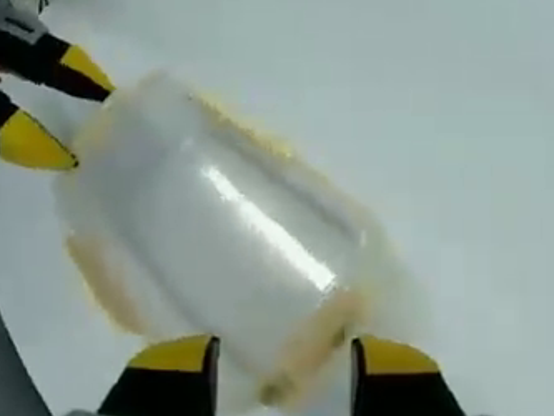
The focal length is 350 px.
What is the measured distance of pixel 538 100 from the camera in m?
0.194

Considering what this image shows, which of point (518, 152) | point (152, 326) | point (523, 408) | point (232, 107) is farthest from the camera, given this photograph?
point (232, 107)

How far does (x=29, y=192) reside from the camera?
29.4 cm

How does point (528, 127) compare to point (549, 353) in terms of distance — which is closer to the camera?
point (549, 353)

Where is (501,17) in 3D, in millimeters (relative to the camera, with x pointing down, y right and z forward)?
(-156, 193, 220)

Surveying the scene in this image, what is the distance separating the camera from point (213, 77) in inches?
10.60

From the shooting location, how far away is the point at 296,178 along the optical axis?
224 millimetres

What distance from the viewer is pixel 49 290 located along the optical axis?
253 mm

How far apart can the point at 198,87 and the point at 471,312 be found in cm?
25.6

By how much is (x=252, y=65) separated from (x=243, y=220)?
0.126 m

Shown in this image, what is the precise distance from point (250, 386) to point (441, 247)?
14.1cm

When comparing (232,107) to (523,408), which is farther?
(232,107)

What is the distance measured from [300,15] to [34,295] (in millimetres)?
346

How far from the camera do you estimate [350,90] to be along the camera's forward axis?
234 millimetres

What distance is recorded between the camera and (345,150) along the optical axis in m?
0.222

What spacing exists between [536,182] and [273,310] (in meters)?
0.186

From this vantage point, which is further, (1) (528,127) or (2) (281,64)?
(2) (281,64)

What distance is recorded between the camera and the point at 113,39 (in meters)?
0.329

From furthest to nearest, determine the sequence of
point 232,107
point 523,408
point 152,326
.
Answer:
point 232,107 > point 152,326 > point 523,408

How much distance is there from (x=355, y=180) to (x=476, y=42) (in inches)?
6.06

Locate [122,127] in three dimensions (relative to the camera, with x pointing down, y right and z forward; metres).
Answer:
(-0.068, -0.136, 0.280)

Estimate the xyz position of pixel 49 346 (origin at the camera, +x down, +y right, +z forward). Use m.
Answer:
(0.125, -0.193, 0.238)

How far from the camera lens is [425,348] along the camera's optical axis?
0.575 ft
